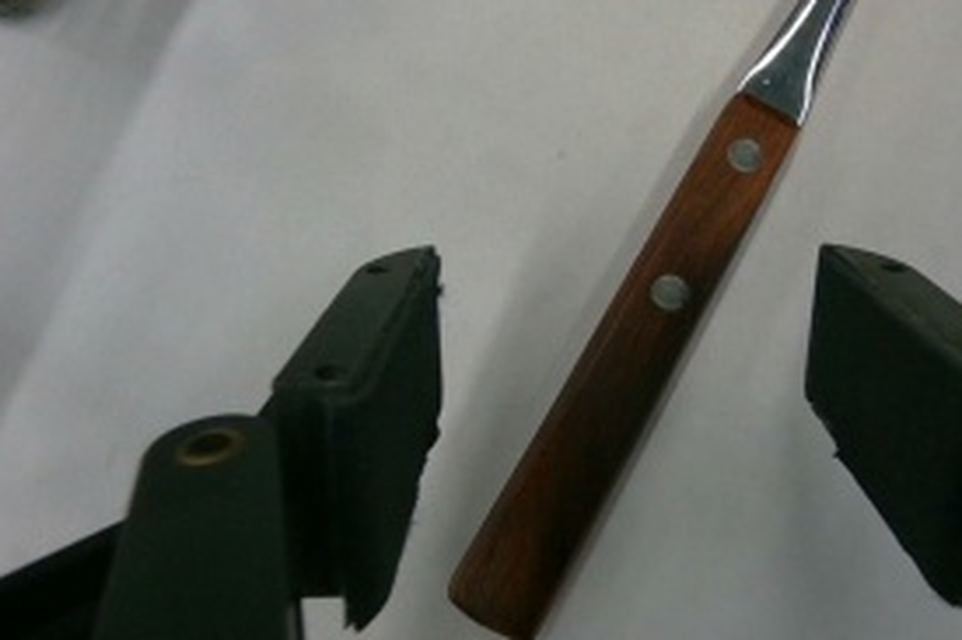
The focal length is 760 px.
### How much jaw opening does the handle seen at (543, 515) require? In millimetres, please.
15

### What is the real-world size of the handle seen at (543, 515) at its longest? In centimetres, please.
9.7

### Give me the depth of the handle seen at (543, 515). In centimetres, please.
12.3

